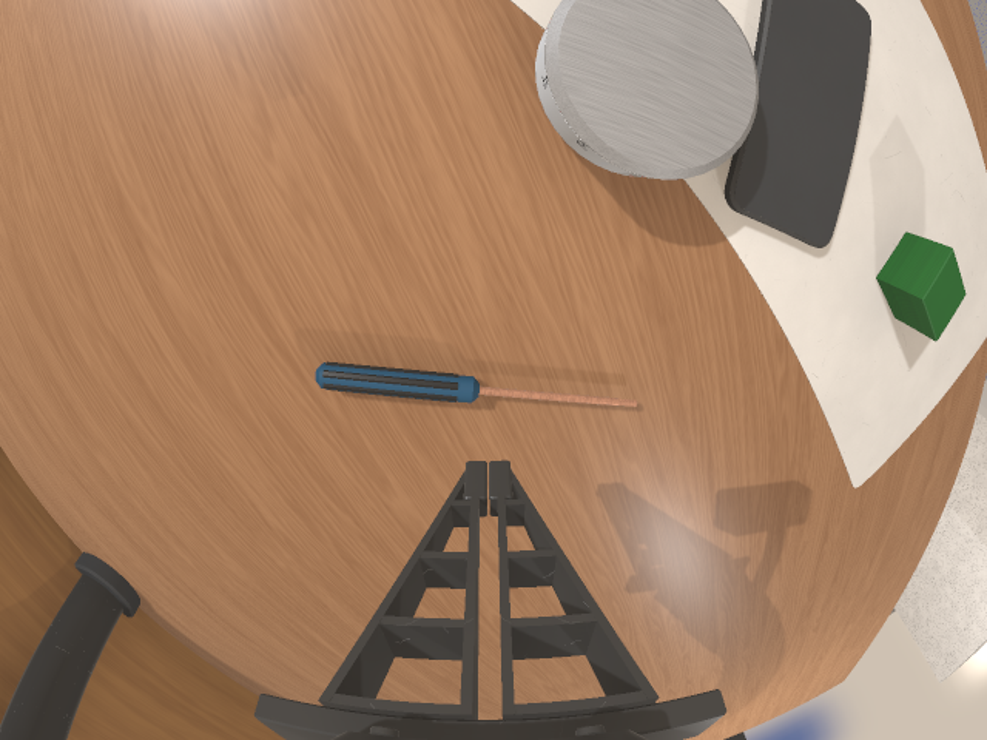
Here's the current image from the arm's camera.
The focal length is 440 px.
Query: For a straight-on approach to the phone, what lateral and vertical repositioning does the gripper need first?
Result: Right by 14.7 centimetres and up by 13.0 centimetres
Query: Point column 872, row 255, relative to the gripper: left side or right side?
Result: Right
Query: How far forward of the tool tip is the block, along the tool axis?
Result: Approximately 4.9 centimetres
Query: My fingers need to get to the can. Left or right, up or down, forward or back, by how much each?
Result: Right by 5.5 centimetres, up by 12.2 centimetres and forward by 4.6 centimetres
